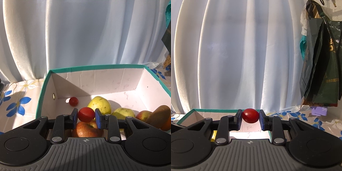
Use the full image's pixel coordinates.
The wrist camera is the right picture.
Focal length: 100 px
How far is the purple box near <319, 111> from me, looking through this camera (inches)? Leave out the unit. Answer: 14.1
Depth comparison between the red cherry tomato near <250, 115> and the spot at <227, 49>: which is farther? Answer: spot at <227, 49>
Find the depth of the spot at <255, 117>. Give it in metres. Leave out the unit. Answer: 0.118
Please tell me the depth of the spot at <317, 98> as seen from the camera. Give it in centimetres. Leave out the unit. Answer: 33.3
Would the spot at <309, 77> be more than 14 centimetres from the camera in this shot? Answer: Yes.
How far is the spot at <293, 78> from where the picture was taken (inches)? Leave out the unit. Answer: 20.5
